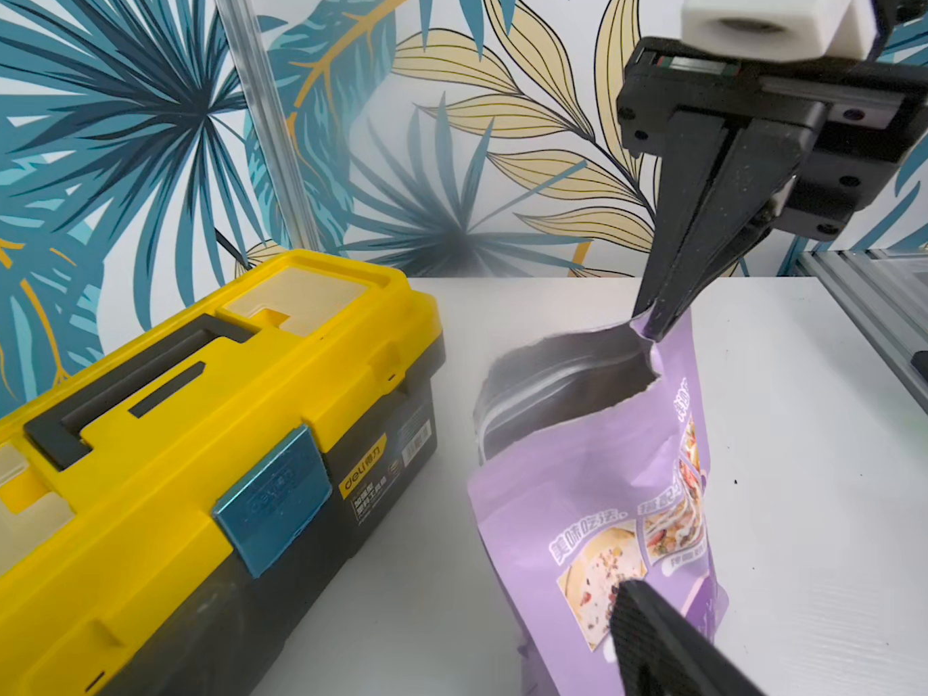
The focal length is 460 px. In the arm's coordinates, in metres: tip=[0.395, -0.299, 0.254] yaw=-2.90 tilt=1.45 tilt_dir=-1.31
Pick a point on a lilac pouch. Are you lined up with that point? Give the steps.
Lilac pouch: at (588, 483)
Going straight down, the gripper lands: below the image
Error right in the image ≈ 0.053 m
Error up in the image ≈ 0.059 m
Image right, in the arm's axes = (cos(yaw), sin(yaw)) = (cos(-2.90), sin(-2.90)) = (-0.971, -0.239)
Image up, in the arm's axes = (-sin(yaw), cos(yaw)) = (0.239, -0.971)
Move = error right × image right + error up × image up = 0.053 × (-0.971, -0.239) + 0.059 × (0.239, -0.971) = (-0.037, -0.070) m
New position = tip + move = (0.395, -0.299) + (-0.037, -0.070) = (0.358, -0.369) m
Length of the move = √((-0.037)² + (-0.070)²) = 0.079 m
Lined up (within 0.02 m)? 0.079 ≥ 0.02, so no
